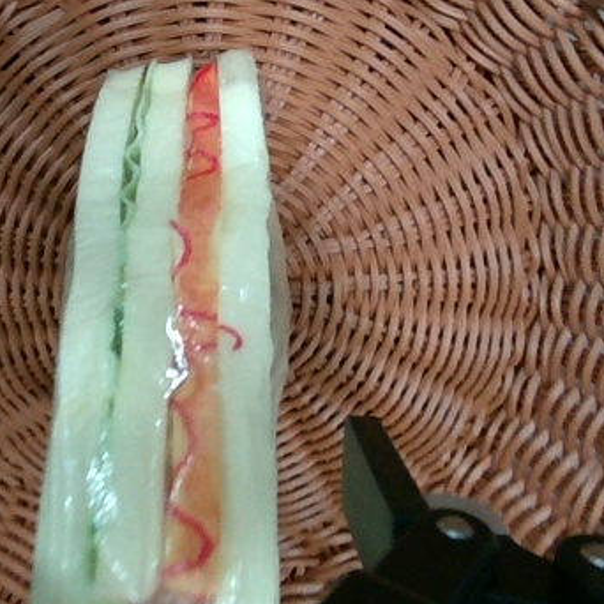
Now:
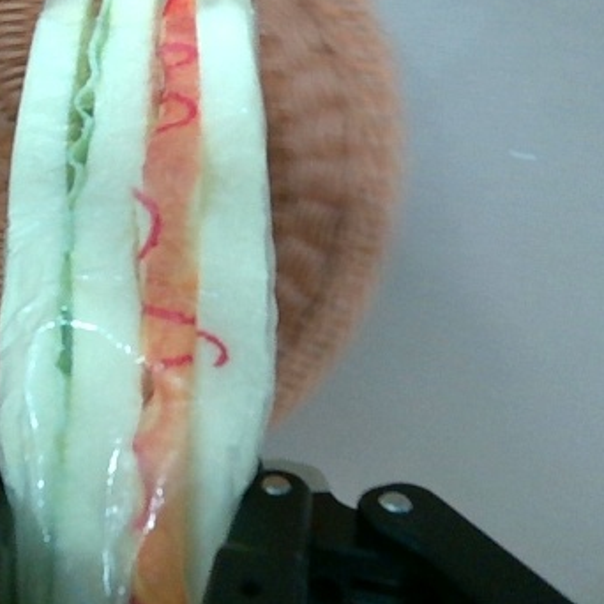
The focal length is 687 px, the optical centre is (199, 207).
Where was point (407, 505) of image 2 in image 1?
on the gripper
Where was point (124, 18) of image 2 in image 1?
moved
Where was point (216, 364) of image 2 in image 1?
moved
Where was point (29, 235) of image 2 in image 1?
moved
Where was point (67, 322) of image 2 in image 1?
moved
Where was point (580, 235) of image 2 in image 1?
out of view
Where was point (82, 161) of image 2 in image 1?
moved
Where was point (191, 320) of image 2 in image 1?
moved
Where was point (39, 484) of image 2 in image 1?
moved
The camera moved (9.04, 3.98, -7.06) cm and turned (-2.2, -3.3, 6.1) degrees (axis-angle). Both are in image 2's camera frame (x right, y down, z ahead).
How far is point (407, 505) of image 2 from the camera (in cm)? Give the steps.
In image 1: it moves with the camera, so can't triangulate
Estimated depth ≈ 10.6 cm
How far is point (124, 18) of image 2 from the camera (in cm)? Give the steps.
In image 1: it moved, so can't triangulate
Estimated depth ≈ 15.2 cm
